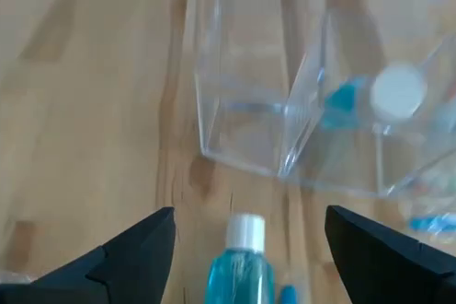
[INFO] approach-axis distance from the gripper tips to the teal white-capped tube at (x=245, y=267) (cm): 2.2
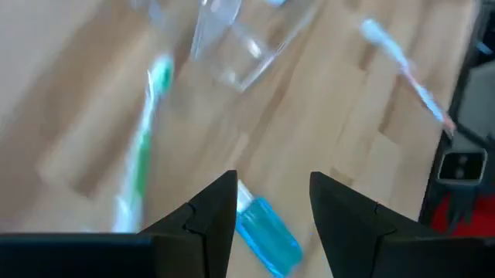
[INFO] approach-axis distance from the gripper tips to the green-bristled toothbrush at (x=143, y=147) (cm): 10.0
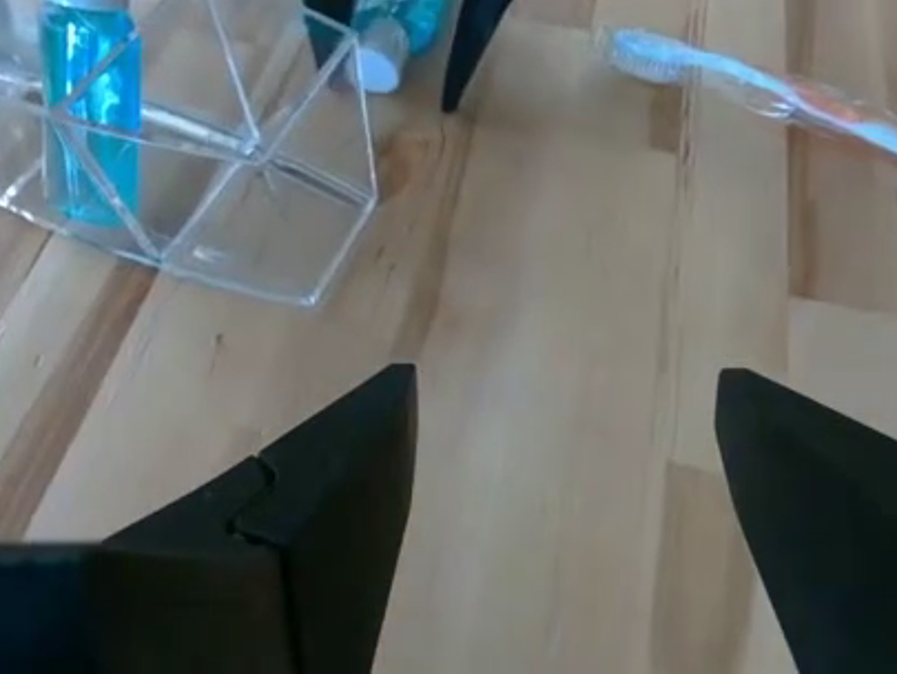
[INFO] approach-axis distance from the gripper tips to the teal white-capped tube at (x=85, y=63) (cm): 13.6
